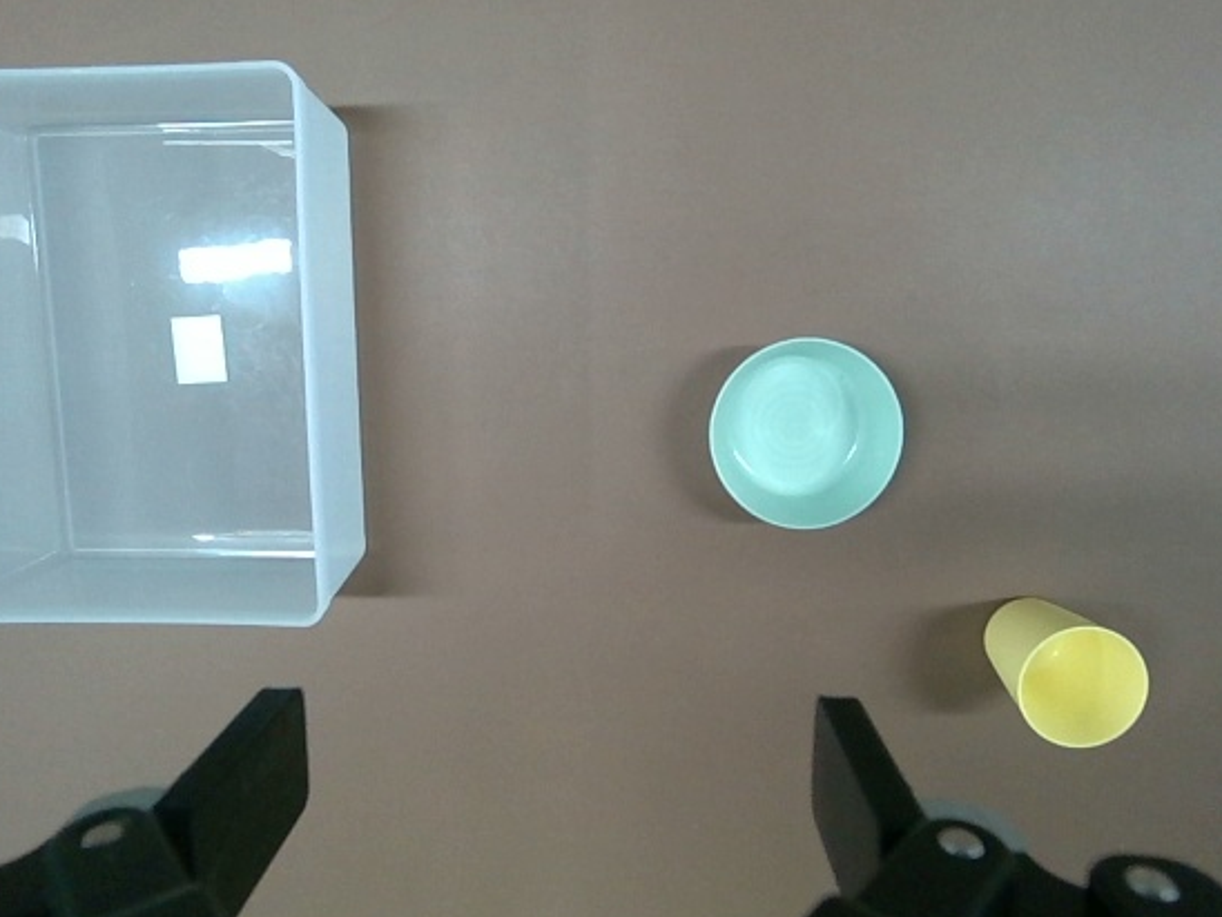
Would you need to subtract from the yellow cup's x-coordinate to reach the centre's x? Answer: yes
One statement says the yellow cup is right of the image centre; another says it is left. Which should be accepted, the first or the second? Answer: the first
